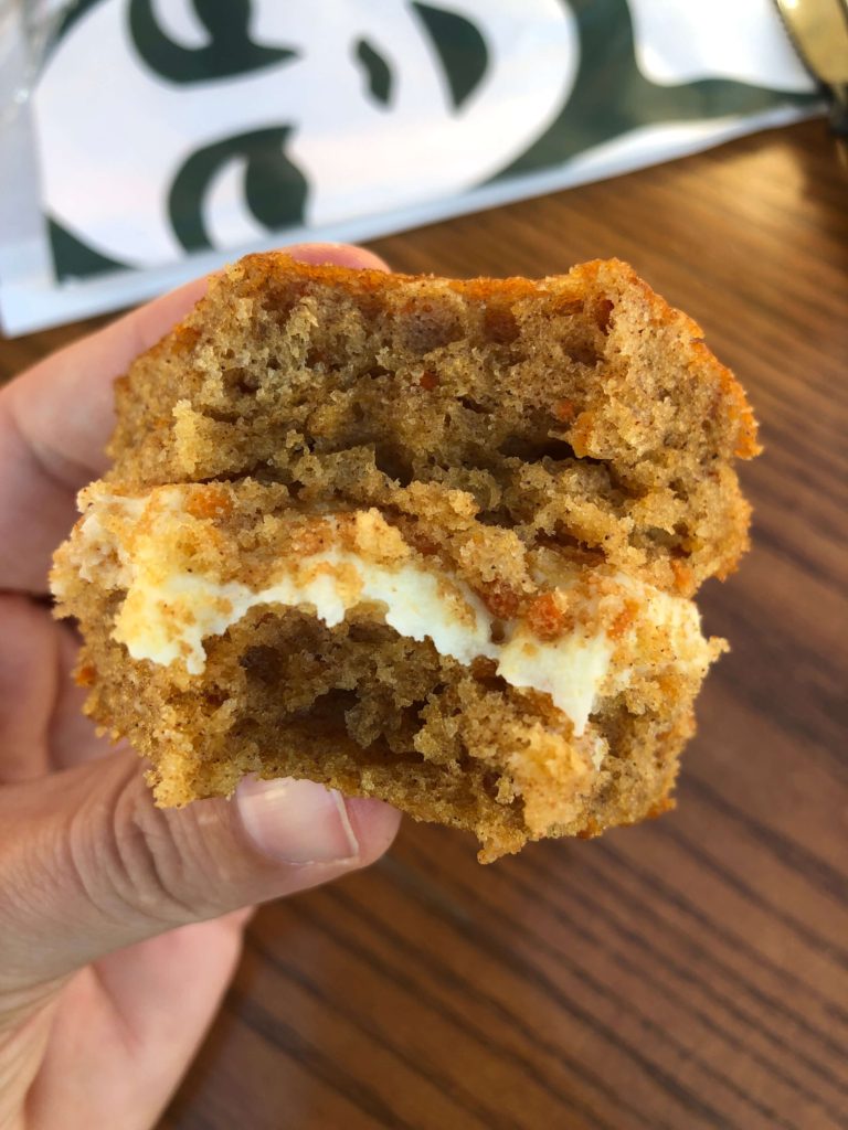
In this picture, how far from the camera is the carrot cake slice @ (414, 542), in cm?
13.2 centimeters
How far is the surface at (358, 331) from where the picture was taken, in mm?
135 millimeters
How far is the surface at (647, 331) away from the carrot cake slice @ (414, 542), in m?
0.030 meters
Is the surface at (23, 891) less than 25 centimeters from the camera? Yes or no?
Yes
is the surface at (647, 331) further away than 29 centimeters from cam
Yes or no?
No
